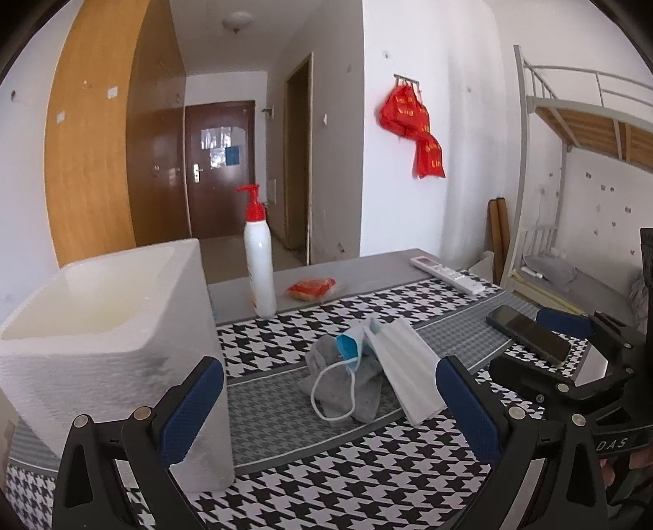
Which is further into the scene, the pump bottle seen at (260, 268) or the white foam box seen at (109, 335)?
The pump bottle
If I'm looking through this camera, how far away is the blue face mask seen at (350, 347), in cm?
23.0 cm
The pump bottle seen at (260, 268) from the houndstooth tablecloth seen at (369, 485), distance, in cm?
29.9 cm
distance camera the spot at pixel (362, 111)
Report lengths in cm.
125.8 cm
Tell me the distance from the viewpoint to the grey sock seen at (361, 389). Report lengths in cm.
24.0 cm
